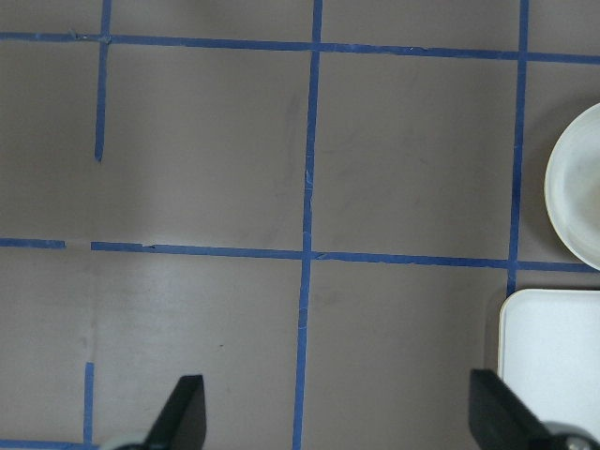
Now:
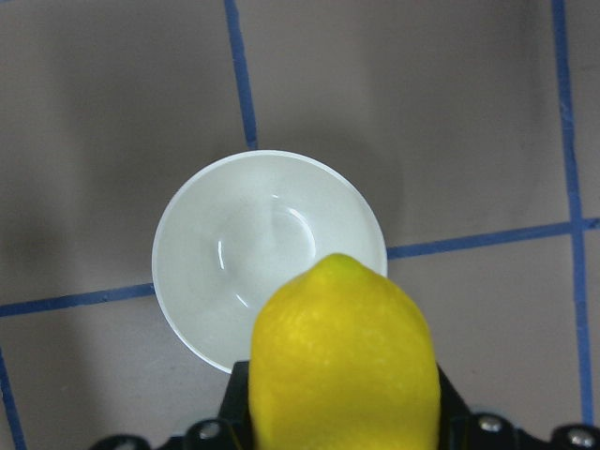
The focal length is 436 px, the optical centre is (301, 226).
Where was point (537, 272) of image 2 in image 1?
[275, 282]
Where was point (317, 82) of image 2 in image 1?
[146, 126]
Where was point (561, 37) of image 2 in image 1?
[309, 128]
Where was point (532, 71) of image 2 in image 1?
[287, 146]
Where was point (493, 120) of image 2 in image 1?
[258, 173]
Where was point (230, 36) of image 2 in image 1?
[96, 87]
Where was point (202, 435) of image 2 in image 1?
on the gripper
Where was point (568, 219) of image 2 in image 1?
[300, 249]
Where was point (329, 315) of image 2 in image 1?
out of view
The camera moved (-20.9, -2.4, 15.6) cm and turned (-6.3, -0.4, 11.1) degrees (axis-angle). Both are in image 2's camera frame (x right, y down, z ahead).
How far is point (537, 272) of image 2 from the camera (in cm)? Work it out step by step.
In image 1: (275, 282)
Lens distortion: small
Corrected for the turn = (275, 282) rotated by (6.3, 0.4, -11.1) degrees = (285, 238)
Parallax in x = 285 − 537 = -252 px
Pixels from centre = 285 − 301 = -16 px
Depth = (focal length × move right − pixels from centre × move ahead) ÷ parallax = (436 × (-20.9) − (-16) × 15.6) ÷ (-252) = (-9112.4 − (-249.6)) ÷ (-252) = -8862.8 ÷ (-252) = 35.2 cm
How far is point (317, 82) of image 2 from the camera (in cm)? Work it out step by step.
In image 1: (146, 126)
Lens distortion: small
Corrected for the turn = (146, 126) rotated by (6.3, 0.4, -11.1) degrees = (124, 107)
Parallax in x = 124 − 317 = -193 px
Pixels from centre = 124 − 301 = -177 px
Depth = (focal length × move right − pixels from centre × move ahead) ÷ parallax = (436 × (-20.9) − (-177) × 15.6) ÷ (-193) = (-9112.4 − (-2761.2)) ÷ (-193) = -6351.2 ÷ (-193) = 32.9 cm
